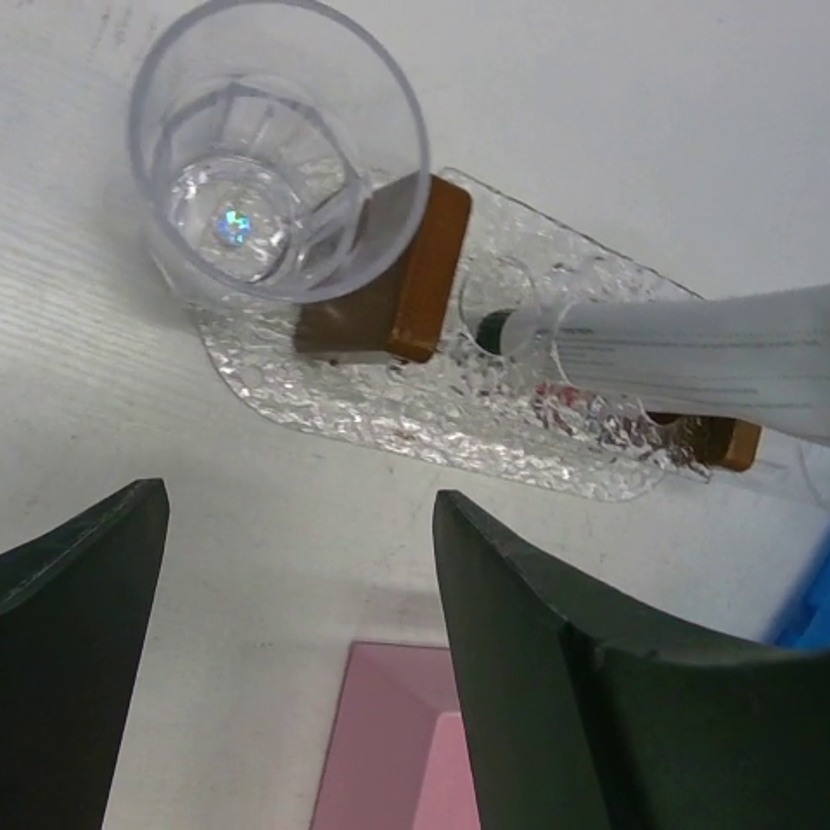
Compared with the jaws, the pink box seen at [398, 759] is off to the right.
